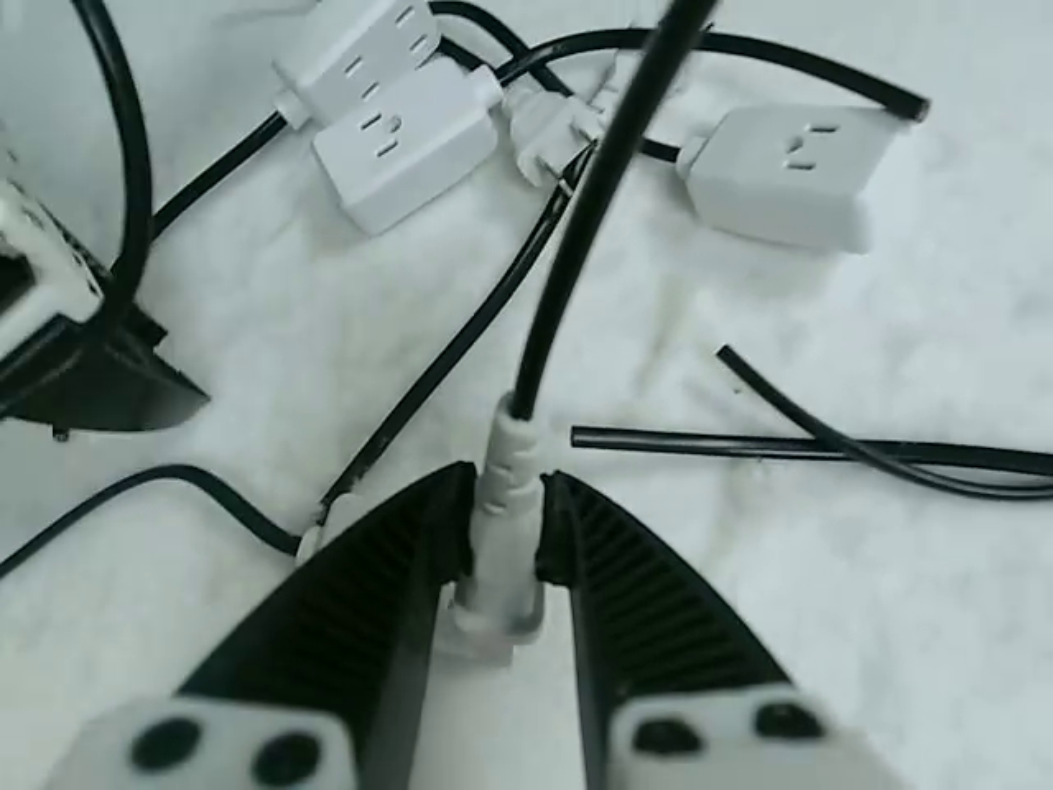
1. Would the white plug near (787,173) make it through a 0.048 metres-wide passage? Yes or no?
yes
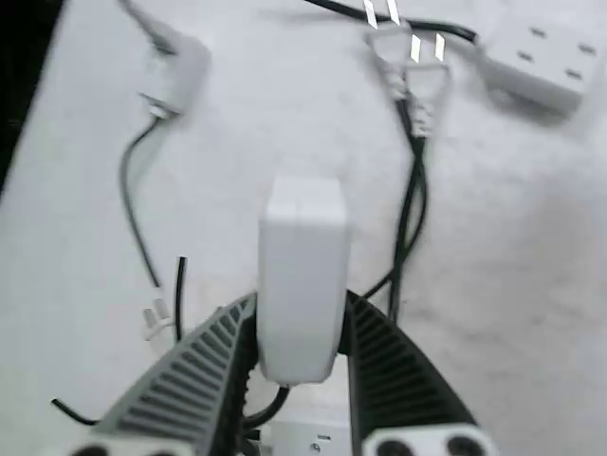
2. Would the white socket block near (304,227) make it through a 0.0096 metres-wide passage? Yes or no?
no
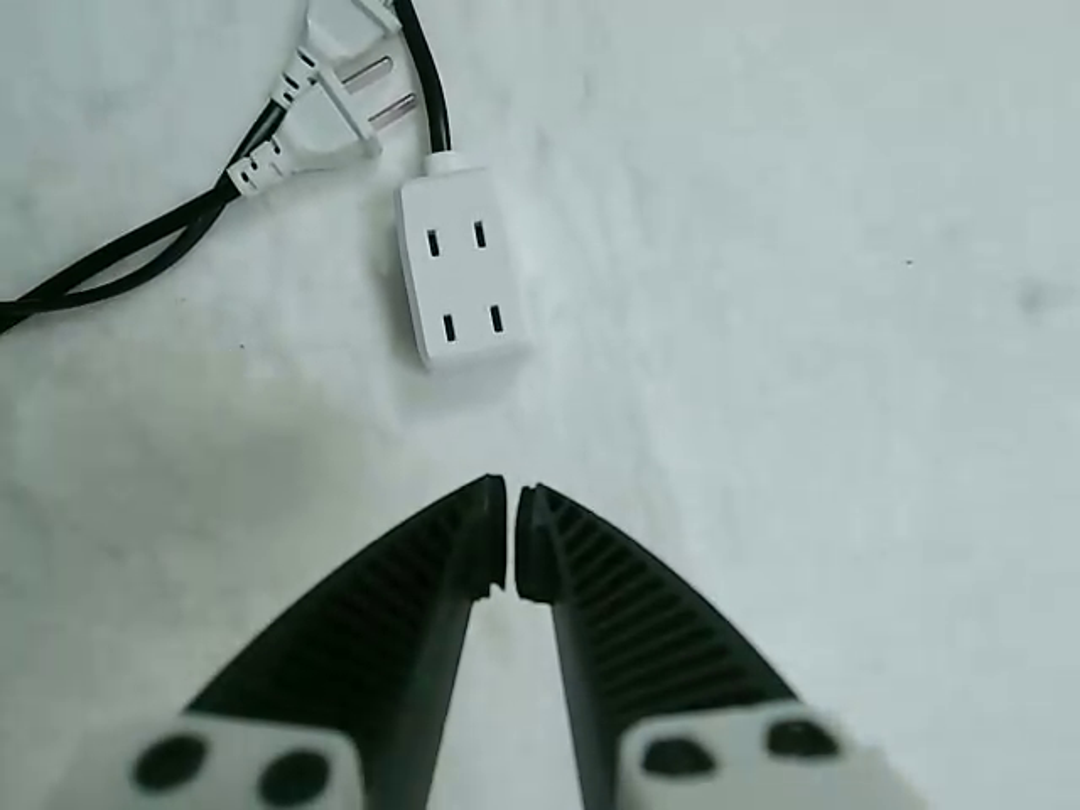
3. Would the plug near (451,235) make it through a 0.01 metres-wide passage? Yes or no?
no
